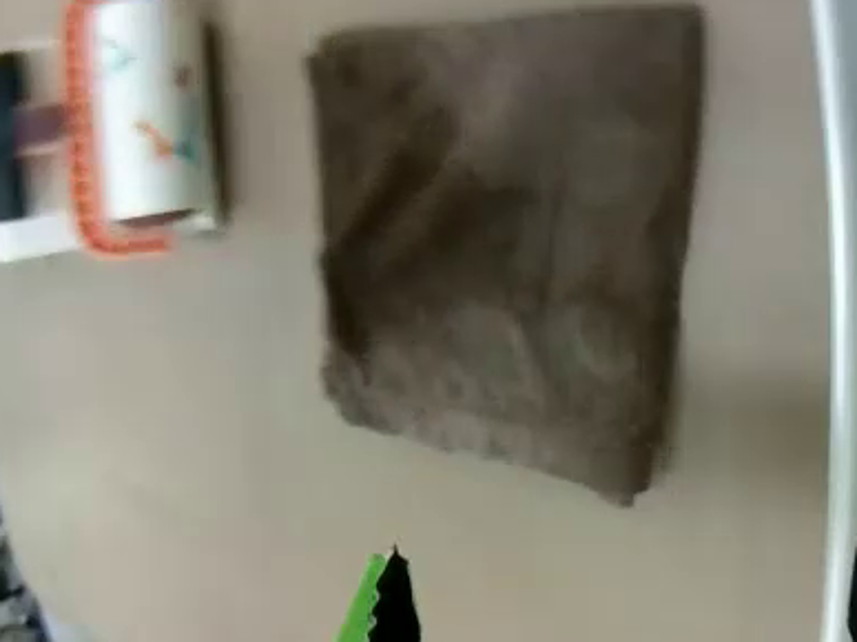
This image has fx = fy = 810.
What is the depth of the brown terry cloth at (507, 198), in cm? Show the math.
Actual size ≈ 15.1 cm
Edges: (507, 21), (507, 459)
Apparent size = 459 − 21 = 438 px
Distance = focal length × actual size / apparent size = 810 × 15.1 / 438 = 27.9 cm
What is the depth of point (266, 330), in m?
0.38
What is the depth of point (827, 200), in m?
0.22
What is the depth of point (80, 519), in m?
0.57
